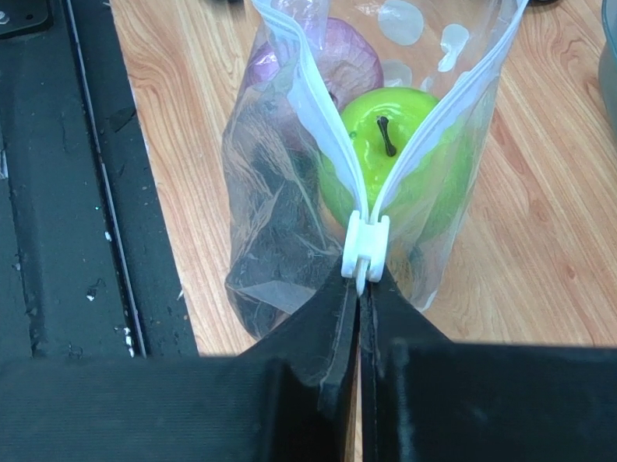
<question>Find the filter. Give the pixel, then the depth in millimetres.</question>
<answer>not found</answer>
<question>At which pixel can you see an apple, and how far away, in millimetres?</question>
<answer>column 381, row 150, 231 millimeters</answer>
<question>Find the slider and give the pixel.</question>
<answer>column 366, row 247</answer>
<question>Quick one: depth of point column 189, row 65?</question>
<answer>426 millimeters</answer>
